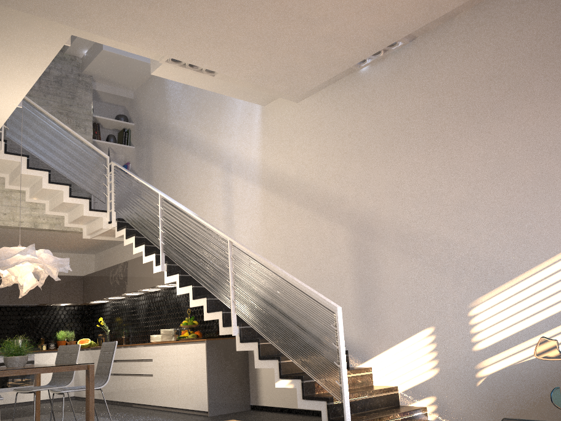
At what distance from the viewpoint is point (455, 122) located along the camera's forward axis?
15.8 ft

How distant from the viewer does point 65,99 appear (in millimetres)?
9080

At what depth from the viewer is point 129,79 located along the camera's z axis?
971cm

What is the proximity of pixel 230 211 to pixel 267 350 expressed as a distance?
8.54ft

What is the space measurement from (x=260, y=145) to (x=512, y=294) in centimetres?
372

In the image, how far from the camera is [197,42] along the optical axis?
4844 millimetres

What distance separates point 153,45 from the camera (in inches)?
190

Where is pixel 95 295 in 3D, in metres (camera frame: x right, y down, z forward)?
(-3.36, 1.54, 9.78)

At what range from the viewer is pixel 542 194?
4.17 metres

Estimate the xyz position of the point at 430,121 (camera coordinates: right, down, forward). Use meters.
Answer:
(1.37, -0.80, 5.03)

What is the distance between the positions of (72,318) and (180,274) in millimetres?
4979

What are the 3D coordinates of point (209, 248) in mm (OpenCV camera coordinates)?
(-779, 410, 5923)

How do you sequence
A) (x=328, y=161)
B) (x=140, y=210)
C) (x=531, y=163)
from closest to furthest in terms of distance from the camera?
(x=531, y=163), (x=328, y=161), (x=140, y=210)

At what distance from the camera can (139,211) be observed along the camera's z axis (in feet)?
24.1

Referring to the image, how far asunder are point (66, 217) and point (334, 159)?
4854 mm

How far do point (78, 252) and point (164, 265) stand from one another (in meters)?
4.59

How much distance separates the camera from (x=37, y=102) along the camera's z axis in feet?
28.8

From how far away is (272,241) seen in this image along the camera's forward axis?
660 centimetres

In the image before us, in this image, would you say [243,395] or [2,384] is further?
[2,384]

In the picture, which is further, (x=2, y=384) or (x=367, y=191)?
(x=2, y=384)

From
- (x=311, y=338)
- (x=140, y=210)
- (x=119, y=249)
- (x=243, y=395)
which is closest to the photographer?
(x=311, y=338)

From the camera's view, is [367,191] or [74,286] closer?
[367,191]

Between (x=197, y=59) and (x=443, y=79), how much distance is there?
7.35 feet
